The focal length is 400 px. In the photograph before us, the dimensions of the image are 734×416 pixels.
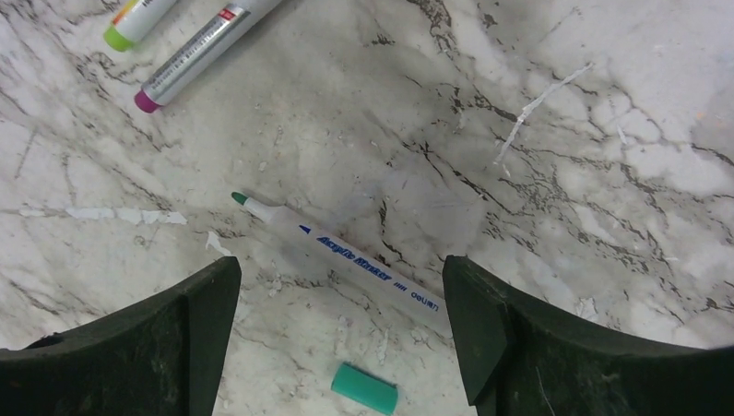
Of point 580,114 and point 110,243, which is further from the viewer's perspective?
point 110,243

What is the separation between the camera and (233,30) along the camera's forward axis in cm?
14.2

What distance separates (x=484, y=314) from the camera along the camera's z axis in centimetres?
10.2

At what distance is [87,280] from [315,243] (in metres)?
0.129

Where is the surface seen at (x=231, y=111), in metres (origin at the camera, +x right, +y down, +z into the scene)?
(-0.054, -0.038, 0.158)

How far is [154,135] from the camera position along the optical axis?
0.167 meters

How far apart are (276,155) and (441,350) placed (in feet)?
0.361

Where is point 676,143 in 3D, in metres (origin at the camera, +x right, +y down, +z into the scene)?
(0.105, -0.022, 0.136)

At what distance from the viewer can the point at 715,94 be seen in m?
0.130

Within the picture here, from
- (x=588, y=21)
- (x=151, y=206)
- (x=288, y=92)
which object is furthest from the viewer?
(x=151, y=206)

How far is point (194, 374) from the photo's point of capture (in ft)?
0.337

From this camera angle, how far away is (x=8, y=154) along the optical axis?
182mm

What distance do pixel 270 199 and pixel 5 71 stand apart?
0.420 feet

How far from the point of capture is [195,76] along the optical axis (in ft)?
0.497

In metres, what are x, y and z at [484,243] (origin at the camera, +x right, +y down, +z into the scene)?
(0.046, 0.014, 0.158)

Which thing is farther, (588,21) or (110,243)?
(110,243)

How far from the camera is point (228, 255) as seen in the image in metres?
0.179

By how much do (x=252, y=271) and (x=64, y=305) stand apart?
0.373 feet

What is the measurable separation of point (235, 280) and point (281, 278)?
0.041 metres

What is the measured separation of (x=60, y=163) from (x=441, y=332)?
187mm

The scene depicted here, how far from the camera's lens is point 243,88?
6.07 inches

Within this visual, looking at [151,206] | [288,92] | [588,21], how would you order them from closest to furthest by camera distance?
[588,21] → [288,92] → [151,206]

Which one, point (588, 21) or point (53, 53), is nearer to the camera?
point (588, 21)
